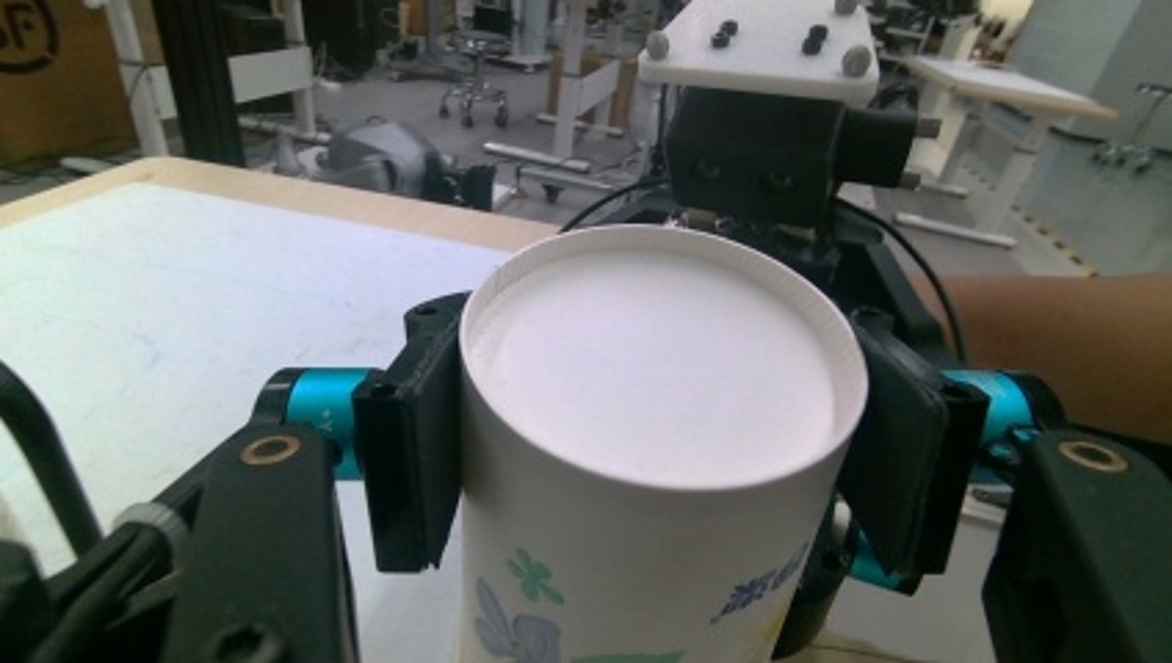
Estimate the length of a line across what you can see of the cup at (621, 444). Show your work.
Physical size ≈ 4.8 cm
Edge pixels: (465, 444), (847, 444)
Size in pixels = 847 − 465 = 382 px
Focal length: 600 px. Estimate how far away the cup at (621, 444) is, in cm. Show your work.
Distance = focal length × physical size ÷ size in pixels = 600 × 4.8 ÷ 382 = 7.5 cm
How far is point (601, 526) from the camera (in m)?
0.07
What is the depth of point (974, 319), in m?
0.25
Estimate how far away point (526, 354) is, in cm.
8.4
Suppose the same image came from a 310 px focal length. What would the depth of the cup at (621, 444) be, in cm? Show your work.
Distance = focal length × physical size ÷ size in pixels = 310 × 4.8 ÷ 382 = 3.9 cm
